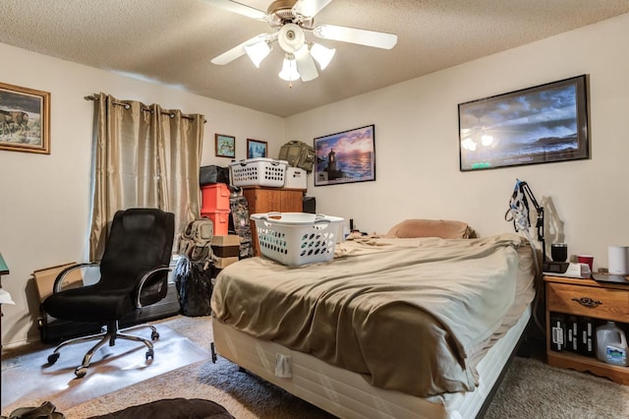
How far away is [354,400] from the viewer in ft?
3.99

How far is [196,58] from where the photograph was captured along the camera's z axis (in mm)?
2805

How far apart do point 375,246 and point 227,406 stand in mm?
1548

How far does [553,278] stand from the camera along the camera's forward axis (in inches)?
83.9

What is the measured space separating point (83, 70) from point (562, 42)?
13.2 feet

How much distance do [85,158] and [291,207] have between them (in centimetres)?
216

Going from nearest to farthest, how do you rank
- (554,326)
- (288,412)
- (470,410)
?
(470,410), (288,412), (554,326)

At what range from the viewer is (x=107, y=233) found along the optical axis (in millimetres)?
2918

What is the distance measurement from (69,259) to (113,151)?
1.02m

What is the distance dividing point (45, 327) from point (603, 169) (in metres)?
4.35

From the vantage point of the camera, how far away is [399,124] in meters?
3.43

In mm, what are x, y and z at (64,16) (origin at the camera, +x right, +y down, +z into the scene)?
(-1683, -1300, 2176)

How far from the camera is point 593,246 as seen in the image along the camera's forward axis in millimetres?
2352

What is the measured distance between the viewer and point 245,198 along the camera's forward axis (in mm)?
3760

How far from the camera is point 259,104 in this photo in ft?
13.3

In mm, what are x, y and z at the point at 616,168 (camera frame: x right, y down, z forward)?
(2125, -287, 2273)

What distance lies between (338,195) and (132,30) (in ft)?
8.42

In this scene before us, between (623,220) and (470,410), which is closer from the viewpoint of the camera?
(470,410)

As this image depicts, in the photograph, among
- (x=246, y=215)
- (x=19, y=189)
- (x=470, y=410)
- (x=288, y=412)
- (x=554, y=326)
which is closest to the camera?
(x=470, y=410)

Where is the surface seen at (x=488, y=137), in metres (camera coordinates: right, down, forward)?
(1.53, -0.63, 2.83)

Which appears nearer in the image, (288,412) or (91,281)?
(288,412)

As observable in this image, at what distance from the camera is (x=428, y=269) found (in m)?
1.69

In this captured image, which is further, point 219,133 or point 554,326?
point 219,133
